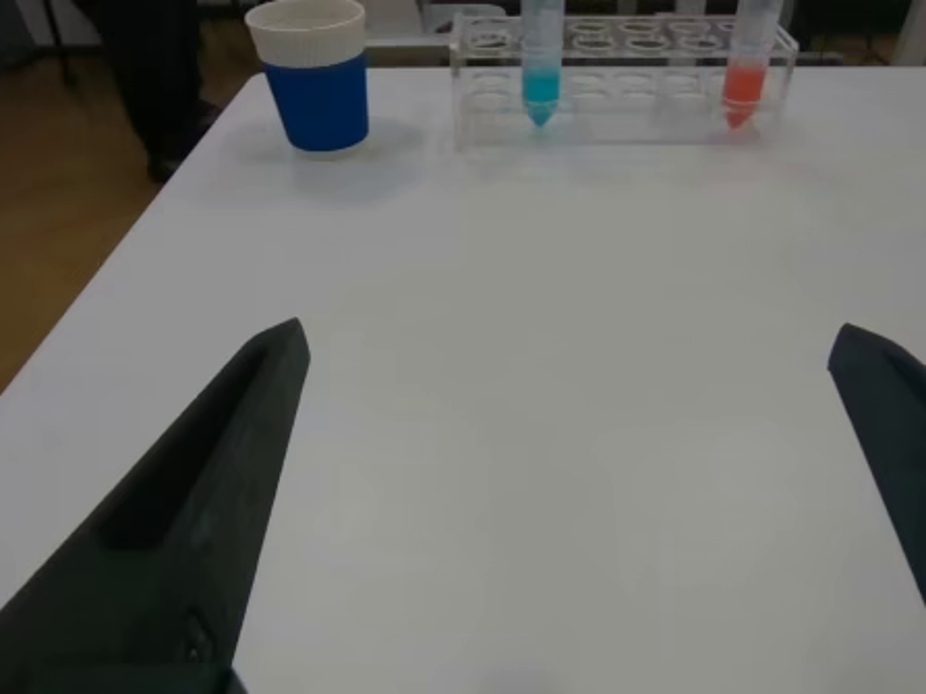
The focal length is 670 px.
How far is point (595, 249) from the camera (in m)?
0.396
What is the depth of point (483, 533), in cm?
25.7
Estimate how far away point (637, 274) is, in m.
0.378
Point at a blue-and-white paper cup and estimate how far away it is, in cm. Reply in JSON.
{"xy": [309, 32], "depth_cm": 41.2}
